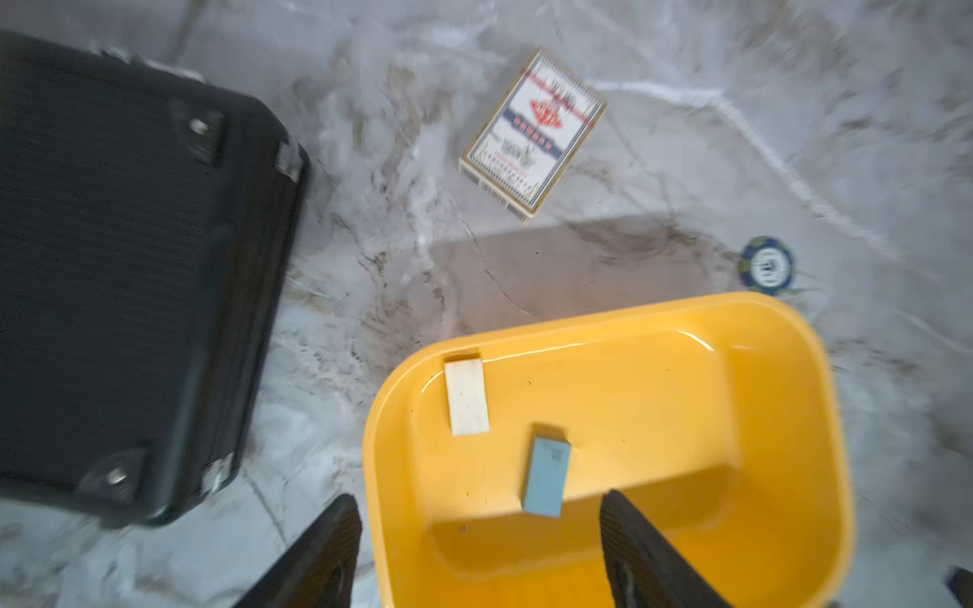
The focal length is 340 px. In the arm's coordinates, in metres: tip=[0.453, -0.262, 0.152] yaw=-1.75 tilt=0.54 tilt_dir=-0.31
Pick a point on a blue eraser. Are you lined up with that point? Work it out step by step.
Blue eraser: at (548, 476)
Where the gripper would land: (465, 413)
Gap right in the picture ≈ 0.051 m
Gap up in the picture ≈ -0.037 m
Picture right, in the arm's axes = (cos(yaw), sin(yaw)) = (cos(-1.75), sin(-1.75)) = (-0.178, -0.984)
Picture up, in the arm's axes = (-sin(yaw), cos(yaw)) = (0.984, -0.178)
Move = gap right × picture right + gap up × picture up = 0.051 × (-0.178, -0.984) + (-0.037) × (0.984, -0.178) = (-0.045, -0.044) m
Target = tip + move = (0.453, -0.262) + (-0.045, -0.044) = (0.408, -0.306) m
Length of the move = √((-0.045)² + (-0.044)²) = 0.063 m
Lined up (within 0.02 m)? 0.063 ≥ 0.02, so no
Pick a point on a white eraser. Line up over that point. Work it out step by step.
White eraser: at (465, 397)
Where the gripper would land: (465, 413)
Gap right in the picture ≈ -0.001 m
Gap up in the picture ≈ 0.009 m
Picture right, in the arm's axes = (cos(yaw), sin(yaw)) = (cos(-1.75), sin(-1.75)) = (-0.178, -0.984)
Picture up, in the arm's axes = (-sin(yaw), cos(yaw)) = (0.984, -0.178)
Move = gap right × picture right + gap up × picture up = -0.001 × (-0.178, -0.984) + 0.009 × (0.984, -0.178) = (0.009, -0.001) m
Target = tip + move = (0.453, -0.262) + (0.009, -0.001) = (0.462, -0.263) m
Length of the move = √(0.009² + (-0.001)²) = 0.009 m
Lined up before the move (within 0.02 m)? 0.009 < 0.02, so yes
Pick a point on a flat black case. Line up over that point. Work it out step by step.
Flat black case: at (132, 274)
Where the gripper would land: (465, 413)
Gap right in the picture ≈ -0.158 m
Gap up in the picture ≈ 0.072 m
Picture right, in the arm's axes = (cos(yaw), sin(yaw)) = (cos(-1.75), sin(-1.75)) = (-0.178, -0.984)
Picture up, in the arm's axes = (-sin(yaw), cos(yaw)) = (0.984, -0.178)
Move = gap right × picture right + gap up × picture up = -0.158 × (-0.178, -0.984) + 0.072 × (0.984, -0.178) = (0.099, 0.143) m
Target = tip + move = (0.453, -0.262) + (0.099, 0.143) = (0.552, -0.119) m
Length of the move = √(0.099² + 0.143²) = 0.174 m
Lined up before the move (within 0.02 m)? 0.174 ≥ 0.02, so no
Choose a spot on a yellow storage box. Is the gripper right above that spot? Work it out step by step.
Yellow storage box: at (657, 421)
Where the gripper would land: (465, 413)
Gap right in the picture ≈ 0.130 m
Gap up in the picture ≈ -0.009 m
Picture right, in the arm's axes = (cos(yaw), sin(yaw)) = (cos(-1.75), sin(-1.75)) = (-0.178, -0.984)
Picture up, in the arm's axes = (-sin(yaw), cos(yaw)) = (0.984, -0.178)
Move = gap right × picture right + gap up × picture up = 0.130 × (-0.178, -0.984) + (-0.009) × (0.984, -0.178) = (-0.032, -0.126) m
Target = tip + move = (0.453, -0.262) + (-0.032, -0.126) = (0.421, -0.388) m
Length of the move = √((-0.032)² + (-0.126)²) = 0.130 m
Lined up (within 0.02 m)? 0.130 ≥ 0.02, so no
